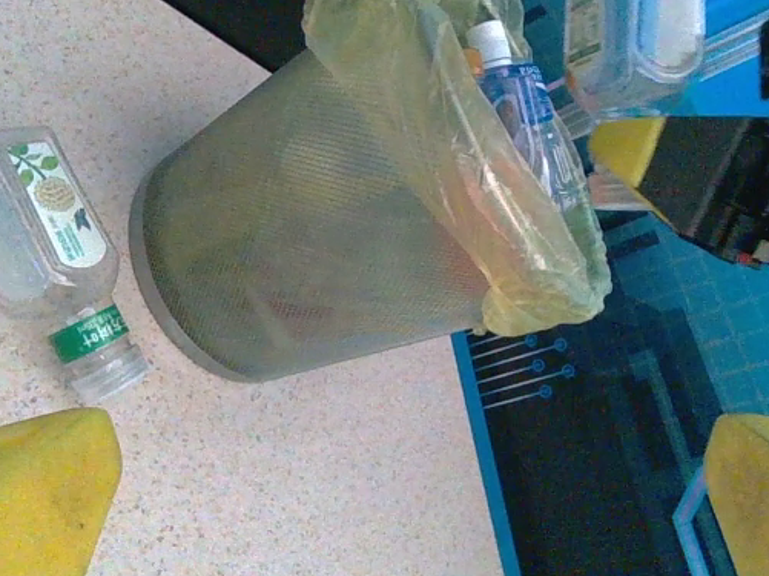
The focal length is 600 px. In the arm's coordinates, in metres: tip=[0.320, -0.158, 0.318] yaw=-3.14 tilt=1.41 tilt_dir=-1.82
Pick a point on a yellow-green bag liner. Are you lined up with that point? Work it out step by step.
Yellow-green bag liner: at (433, 9)
Where the gripper would land, going straight down: left of the picture
Offset right in the picture ≈ 0.042 m
Offset up in the picture ≈ 0.254 m
Picture right, in the arm's axes = (cos(yaw), sin(yaw)) = (cos(-3.14), sin(-3.14)) = (-1.000, -0.002)
Picture up, in the arm's axes = (-sin(yaw), cos(yaw)) = (0.002, -1.000)
Move = offset right * picture right + offset up * picture up = 0.042 * (-1.000, -0.002) + 0.254 * (0.002, -1.000) = (-0.041, -0.254) m
Goal = tip + move = (0.320, -0.158) + (-0.041, -0.254) = (0.279, -0.412) m
Distance to move = sqrt((-0.041)^2 + (-0.254)^2) = 0.257 m
Lined up (within 0.02 m)? 0.257 >= 0.02, so no
